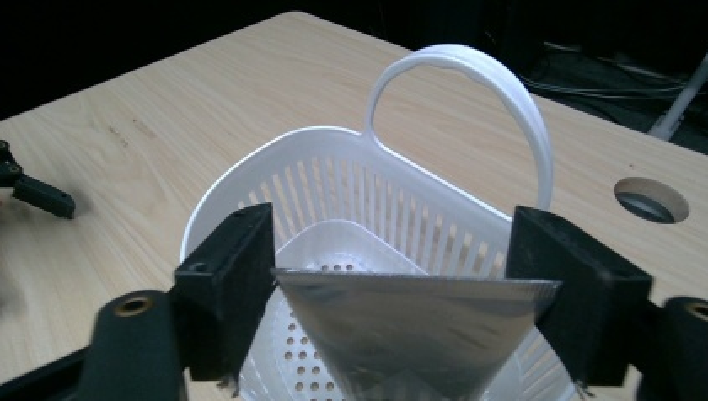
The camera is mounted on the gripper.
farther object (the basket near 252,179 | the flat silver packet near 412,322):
The basket.
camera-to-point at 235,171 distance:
17 centimetres.
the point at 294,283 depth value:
7 centimetres.
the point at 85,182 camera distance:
33 centimetres.
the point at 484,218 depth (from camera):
15 centimetres.
